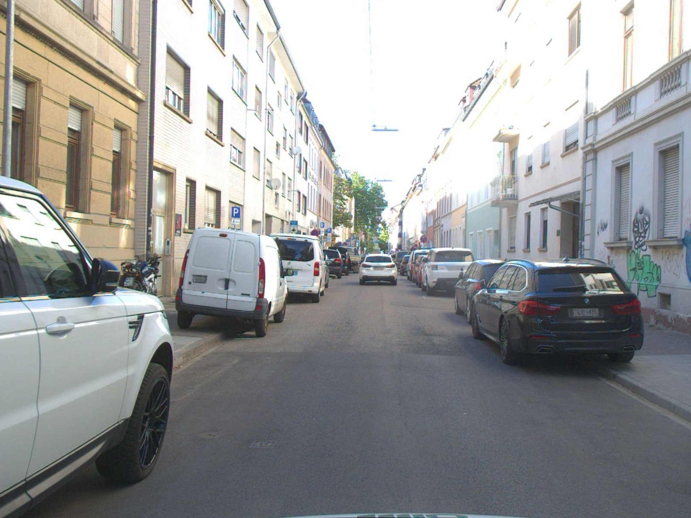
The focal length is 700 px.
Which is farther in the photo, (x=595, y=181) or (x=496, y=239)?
(x=496, y=239)

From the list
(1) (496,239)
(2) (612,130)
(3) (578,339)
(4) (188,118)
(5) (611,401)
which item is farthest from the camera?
(1) (496,239)

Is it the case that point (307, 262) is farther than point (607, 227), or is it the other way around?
point (307, 262)

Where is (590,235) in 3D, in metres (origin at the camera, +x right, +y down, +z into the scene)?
(6.86, -0.63, 19.24)

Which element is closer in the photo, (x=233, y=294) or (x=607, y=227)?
(x=233, y=294)

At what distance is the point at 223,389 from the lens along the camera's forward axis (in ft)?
25.9

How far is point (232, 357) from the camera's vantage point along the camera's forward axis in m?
10.2

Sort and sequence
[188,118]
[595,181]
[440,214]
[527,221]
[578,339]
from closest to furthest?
[578,339] < [595,181] < [188,118] < [527,221] < [440,214]

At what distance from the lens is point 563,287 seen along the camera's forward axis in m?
9.21

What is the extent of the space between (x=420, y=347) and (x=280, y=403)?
175 inches

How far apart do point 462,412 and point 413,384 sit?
137 cm

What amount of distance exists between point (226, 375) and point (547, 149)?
19.5m

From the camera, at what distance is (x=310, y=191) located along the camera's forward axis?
61287 mm

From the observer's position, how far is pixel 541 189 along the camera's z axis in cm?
2553

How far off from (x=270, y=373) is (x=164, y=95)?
452 inches

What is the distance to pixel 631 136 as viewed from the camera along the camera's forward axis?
16.5 m

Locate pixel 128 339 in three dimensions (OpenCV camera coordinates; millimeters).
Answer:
(-1275, 455, 4170)

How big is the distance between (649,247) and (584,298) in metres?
7.09

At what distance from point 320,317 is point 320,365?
663cm

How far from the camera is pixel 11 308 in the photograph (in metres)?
2.90

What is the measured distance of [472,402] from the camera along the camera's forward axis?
23.9 ft

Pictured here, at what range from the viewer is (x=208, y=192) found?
2401 centimetres

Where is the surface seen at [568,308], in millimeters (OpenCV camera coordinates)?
(2892, 609, 8904)
